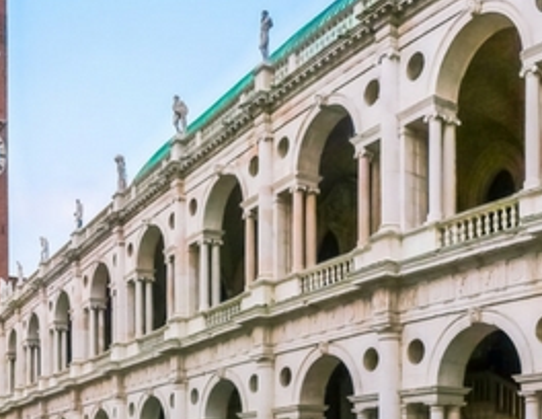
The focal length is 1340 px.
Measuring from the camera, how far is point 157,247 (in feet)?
173

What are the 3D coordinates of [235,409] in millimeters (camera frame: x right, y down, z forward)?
(-1182, 6729, 45960)

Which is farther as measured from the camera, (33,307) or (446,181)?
(33,307)

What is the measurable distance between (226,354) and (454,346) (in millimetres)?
13431

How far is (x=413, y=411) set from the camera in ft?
98.8

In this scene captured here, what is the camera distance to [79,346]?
6001 centimetres

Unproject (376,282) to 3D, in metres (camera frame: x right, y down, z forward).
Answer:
(2.43, 1.67, 30.88)

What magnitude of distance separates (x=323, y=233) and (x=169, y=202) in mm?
6037

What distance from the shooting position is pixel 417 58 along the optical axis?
101 feet

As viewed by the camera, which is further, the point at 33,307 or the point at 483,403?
the point at 33,307

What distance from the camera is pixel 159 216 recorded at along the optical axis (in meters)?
48.9

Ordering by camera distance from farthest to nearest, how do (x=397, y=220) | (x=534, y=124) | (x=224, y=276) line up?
(x=224, y=276) → (x=397, y=220) → (x=534, y=124)

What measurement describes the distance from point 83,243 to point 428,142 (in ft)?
103

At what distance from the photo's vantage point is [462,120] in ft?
113

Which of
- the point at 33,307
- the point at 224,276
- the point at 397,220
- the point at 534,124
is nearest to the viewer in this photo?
the point at 534,124

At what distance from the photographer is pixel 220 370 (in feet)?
136

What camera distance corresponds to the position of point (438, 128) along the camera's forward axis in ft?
97.5

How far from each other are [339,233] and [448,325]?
1603 centimetres

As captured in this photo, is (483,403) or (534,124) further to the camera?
(483,403)

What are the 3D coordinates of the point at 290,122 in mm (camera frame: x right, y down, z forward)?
(546, -2441, 37609)

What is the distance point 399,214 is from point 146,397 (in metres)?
21.1

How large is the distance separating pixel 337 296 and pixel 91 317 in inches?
1097

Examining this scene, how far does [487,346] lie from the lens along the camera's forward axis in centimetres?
3525
